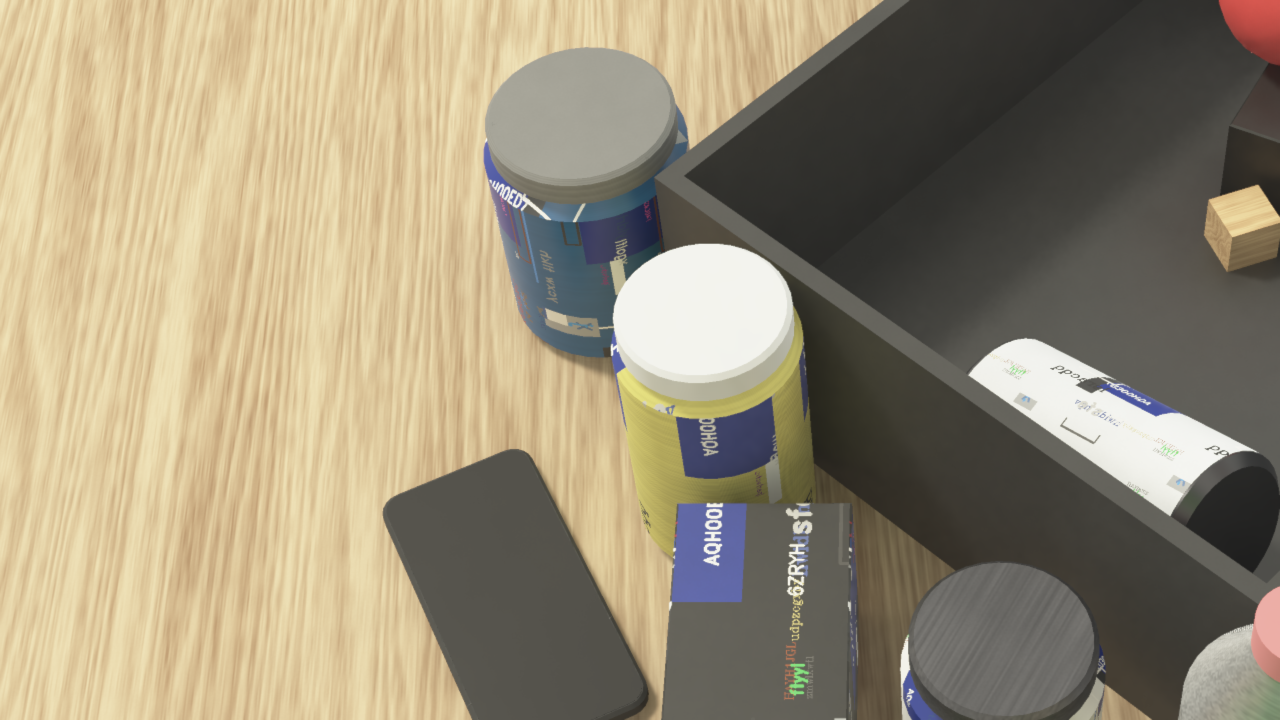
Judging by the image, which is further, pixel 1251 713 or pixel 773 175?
pixel 773 175

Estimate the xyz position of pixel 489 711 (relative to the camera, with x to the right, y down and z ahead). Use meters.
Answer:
(-0.059, 0.138, 0.906)

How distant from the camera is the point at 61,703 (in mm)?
939

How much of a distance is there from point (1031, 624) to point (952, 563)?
0.439ft

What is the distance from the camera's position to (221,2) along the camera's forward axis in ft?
3.919

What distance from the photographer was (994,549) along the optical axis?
0.895 m

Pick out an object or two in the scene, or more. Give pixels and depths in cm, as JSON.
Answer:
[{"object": "phone", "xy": [512, 596], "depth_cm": 93.8}]

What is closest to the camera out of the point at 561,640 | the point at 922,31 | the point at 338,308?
the point at 561,640

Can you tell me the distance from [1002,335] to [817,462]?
10.3 cm

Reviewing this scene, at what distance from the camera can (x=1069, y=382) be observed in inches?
35.07

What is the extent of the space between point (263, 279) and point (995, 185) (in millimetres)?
340

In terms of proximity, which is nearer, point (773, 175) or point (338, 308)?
point (773, 175)

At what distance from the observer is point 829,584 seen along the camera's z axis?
84.5 centimetres

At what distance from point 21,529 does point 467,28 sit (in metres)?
0.343

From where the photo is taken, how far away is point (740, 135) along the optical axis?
93.3 centimetres

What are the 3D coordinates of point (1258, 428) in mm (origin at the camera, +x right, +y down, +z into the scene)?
(256, 28, 957)

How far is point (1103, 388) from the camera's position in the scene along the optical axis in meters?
0.886

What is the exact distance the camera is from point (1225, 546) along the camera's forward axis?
33.60 inches
